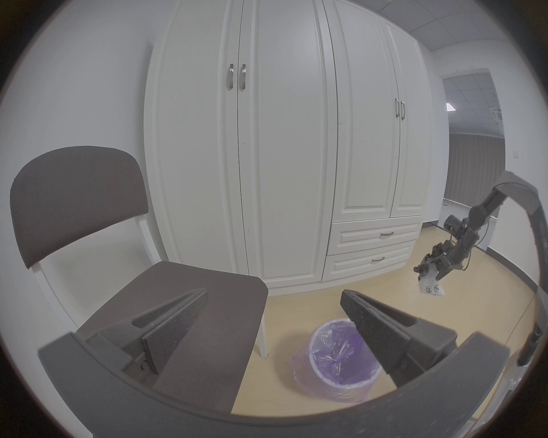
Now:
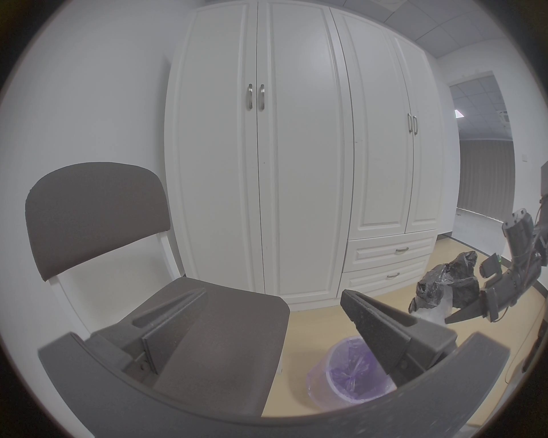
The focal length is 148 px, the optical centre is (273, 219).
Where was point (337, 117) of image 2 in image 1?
[321, 98]
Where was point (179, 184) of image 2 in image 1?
[159, 167]
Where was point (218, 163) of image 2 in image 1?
[198, 144]
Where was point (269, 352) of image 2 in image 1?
[243, 333]
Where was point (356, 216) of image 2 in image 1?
[340, 198]
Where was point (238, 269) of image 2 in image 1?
[221, 253]
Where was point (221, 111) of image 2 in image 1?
[201, 91]
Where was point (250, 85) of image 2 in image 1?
[231, 65]
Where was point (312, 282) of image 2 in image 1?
[296, 265]
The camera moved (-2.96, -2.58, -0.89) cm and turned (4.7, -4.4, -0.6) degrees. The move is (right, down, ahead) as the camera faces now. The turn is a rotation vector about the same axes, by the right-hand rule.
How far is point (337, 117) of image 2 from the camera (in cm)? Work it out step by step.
Match in image 1: (321, 98)
Lens distortion: too large to triangulate
Estimated depth ≈ 50.1 cm
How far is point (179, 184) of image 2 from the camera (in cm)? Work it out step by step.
Match in image 1: (159, 167)
Lens distortion: too large to triangulate
Estimated depth ≈ 54.2 cm
